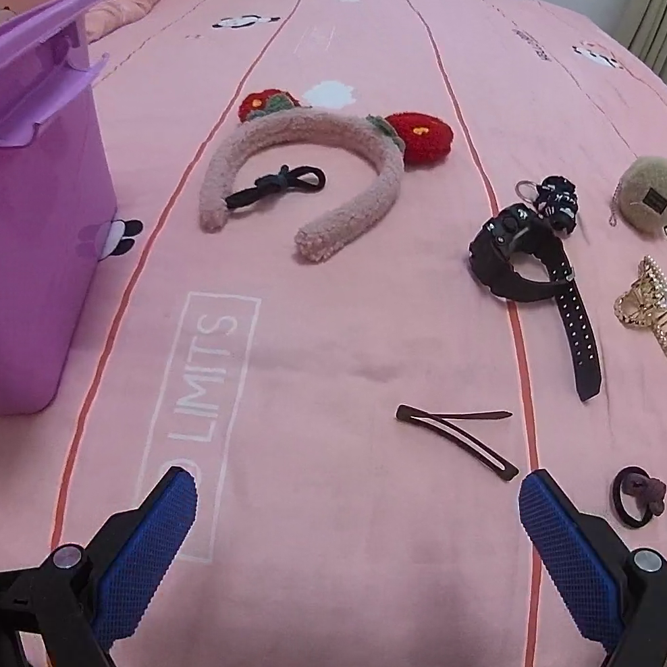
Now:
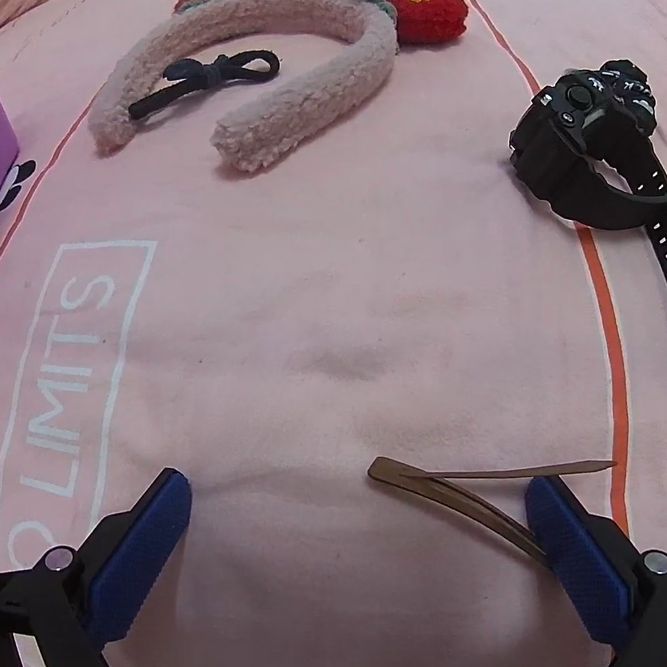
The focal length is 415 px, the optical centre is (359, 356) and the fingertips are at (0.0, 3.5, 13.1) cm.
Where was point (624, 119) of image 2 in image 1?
[544, 230]
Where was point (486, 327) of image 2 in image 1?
[450, 356]
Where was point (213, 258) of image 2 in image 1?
[299, 312]
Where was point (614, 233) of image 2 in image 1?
[530, 303]
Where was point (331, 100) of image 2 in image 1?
[365, 219]
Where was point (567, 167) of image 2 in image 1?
[498, 267]
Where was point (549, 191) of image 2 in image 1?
[489, 280]
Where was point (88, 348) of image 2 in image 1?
[221, 357]
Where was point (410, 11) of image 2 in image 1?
[413, 143]
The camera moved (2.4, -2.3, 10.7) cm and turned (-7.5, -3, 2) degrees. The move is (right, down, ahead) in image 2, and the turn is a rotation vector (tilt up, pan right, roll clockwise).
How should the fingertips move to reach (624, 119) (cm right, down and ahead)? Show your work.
Match in image 1: (544, 230)
Lens distortion: too large to triangulate
Estimated depth: about 12.9 cm
Right of the camera: about 11.4 cm
Down from the camera: about -10.2 cm
From the fingertips = (right, down, depth) - fingertips = (11.4, -10.2, 12.9) - (0.0, 3.5, 13.1) = (11.4, -13.7, -0.2) cm
Between the fingers? no
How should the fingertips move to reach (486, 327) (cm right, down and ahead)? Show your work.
Match in image 1: (450, 356)
Lens distortion: too large to triangulate
Estimated depth: about 12.1 cm
Right of the camera = (x - centre x) * depth / focal length = (486 - 359) * 12.1 / 415 = 3.7 cm
Down from the camera = (y - centre y) * depth / focal length = (327 - 356) * 12.1 / 415 = -0.8 cm
From the fingertips = (right, down, depth) - fingertips = (3.7, -0.8, 12.1) - (0.0, 3.5, 13.1) = (3.7, -4.3, -1.0) cm
Between the fingers? no
